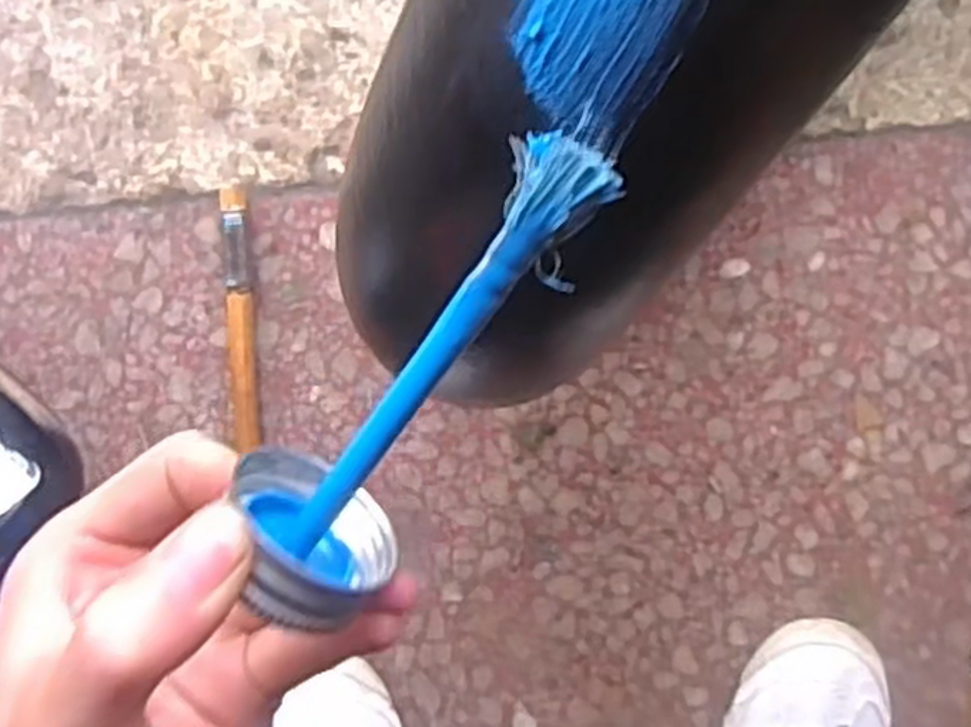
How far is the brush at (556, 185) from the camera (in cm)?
18.5
